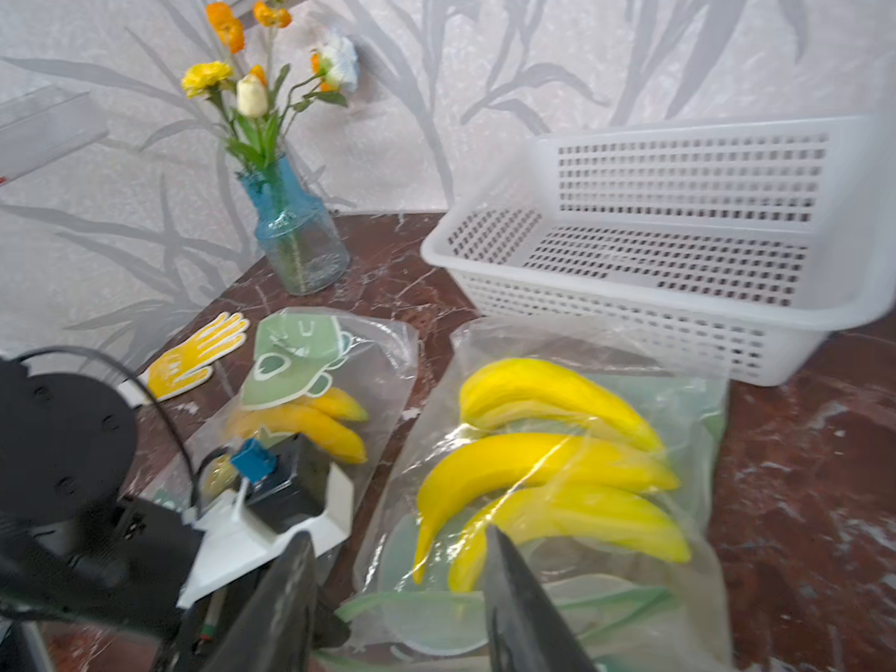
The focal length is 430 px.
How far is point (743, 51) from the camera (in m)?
0.444
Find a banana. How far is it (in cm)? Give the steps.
Position in the image: (517, 379)
Edge pixels: (461, 388), (635, 411)
Span in the image = √((635 - 461)² + (411 - 388)²) = 176 px
Actual span ≈ 13.0 cm
Distance from the camera = focal length × actual span / span in the image = 430 × 13.0 / 176 = 31.8 cm
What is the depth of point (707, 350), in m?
0.322
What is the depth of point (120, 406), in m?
0.192
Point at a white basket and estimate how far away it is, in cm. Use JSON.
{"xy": [735, 237], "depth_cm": 44.4}
